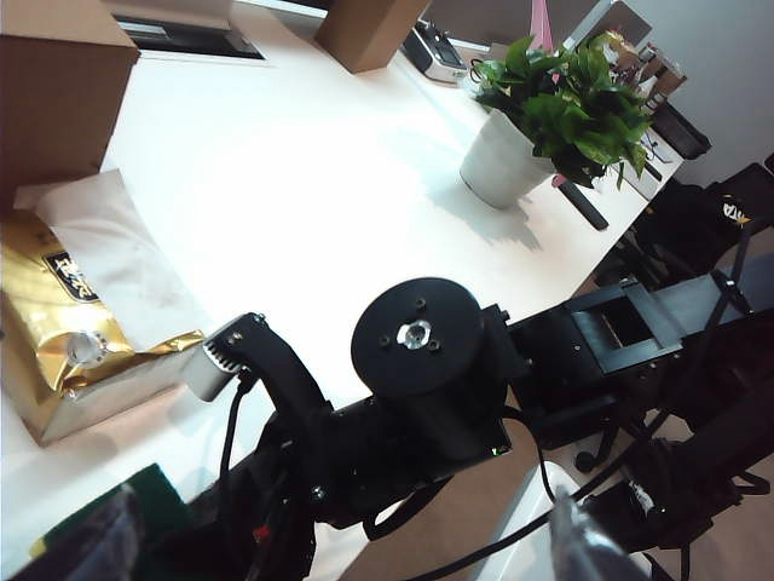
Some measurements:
[request] how much further forward from the fingertips to the tissue pack at (x=74, y=372)
[reply] 17.7 centimetres.
[request] How far across, left or right, is the tissue pack at (x=74, y=372) from the jaws?
[reply] Left: 16.9 centimetres.
